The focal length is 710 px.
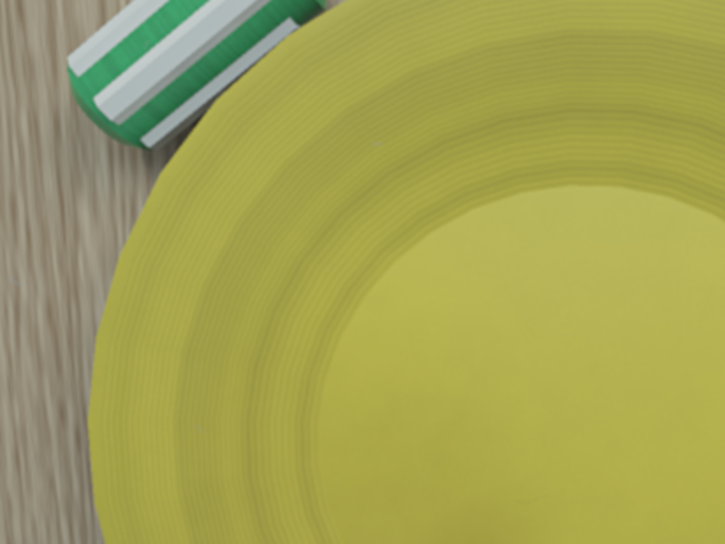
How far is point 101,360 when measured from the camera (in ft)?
0.586

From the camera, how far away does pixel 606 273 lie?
0.169 metres

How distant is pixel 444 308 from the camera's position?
17.9 cm

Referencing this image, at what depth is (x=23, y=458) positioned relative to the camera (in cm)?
21.3

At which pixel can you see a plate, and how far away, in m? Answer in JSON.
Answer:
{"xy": [609, 361], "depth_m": 0.171}

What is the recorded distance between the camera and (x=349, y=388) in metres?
0.187

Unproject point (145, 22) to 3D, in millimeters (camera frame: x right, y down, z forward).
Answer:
(-45, -53, 165)

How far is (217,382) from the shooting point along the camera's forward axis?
184 mm

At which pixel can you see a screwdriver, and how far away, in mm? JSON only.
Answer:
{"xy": [208, 22], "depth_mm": 161}

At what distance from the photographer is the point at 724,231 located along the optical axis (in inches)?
6.39

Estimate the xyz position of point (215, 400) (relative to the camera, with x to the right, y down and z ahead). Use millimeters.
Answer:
(-36, 33, 185)

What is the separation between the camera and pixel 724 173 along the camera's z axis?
15.8 centimetres
